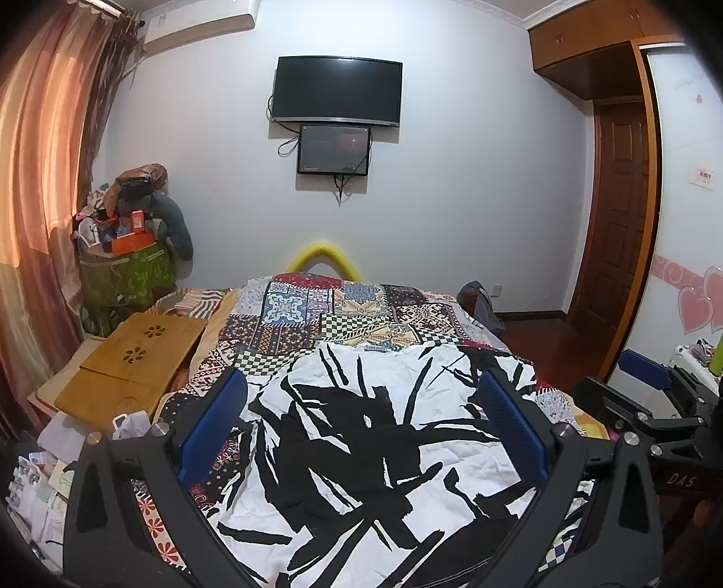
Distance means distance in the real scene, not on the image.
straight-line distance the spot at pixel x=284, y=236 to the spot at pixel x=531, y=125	1.94 m
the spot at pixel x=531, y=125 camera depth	1.50 m
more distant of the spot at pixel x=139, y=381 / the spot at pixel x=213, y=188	the spot at pixel x=213, y=188
